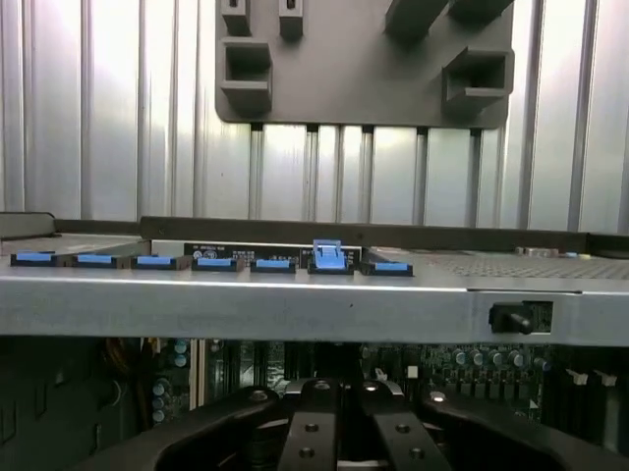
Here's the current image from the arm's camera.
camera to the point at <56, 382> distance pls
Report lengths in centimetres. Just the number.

16.9

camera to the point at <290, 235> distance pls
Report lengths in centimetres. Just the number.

26.3

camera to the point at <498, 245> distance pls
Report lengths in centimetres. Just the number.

26.7

